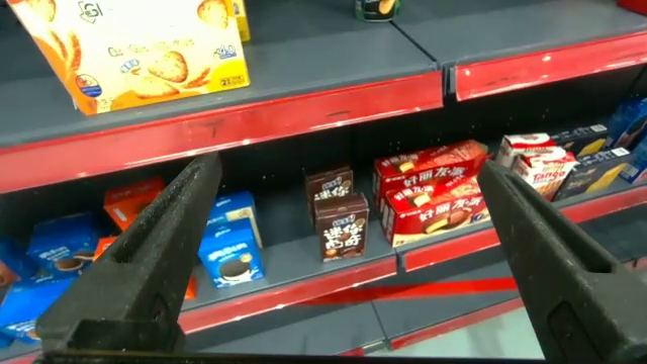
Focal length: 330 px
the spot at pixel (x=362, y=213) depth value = 0.585 m
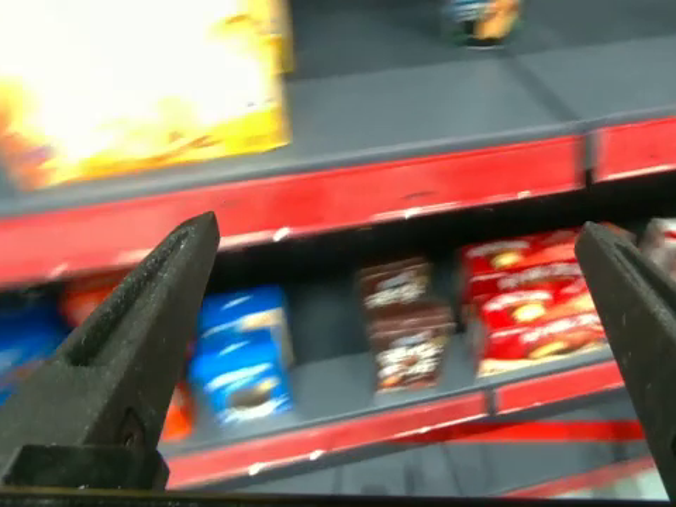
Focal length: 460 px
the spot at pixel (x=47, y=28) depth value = 0.261 m
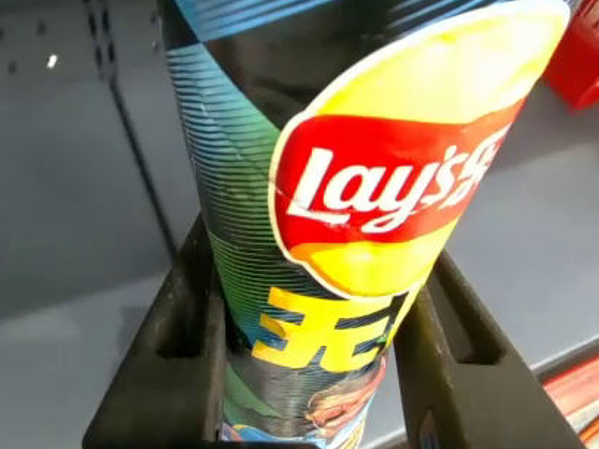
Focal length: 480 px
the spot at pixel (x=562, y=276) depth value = 0.312 m
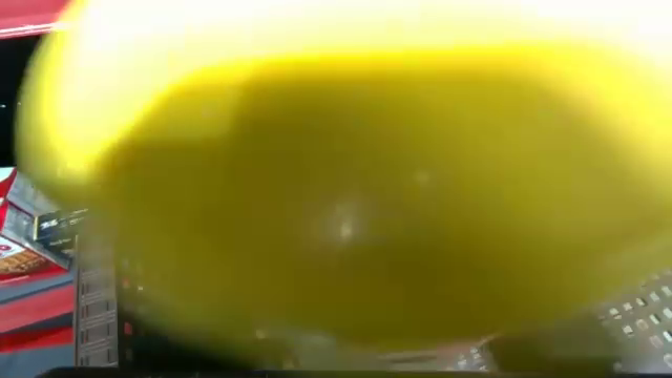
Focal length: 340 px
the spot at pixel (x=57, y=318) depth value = 0.505 m
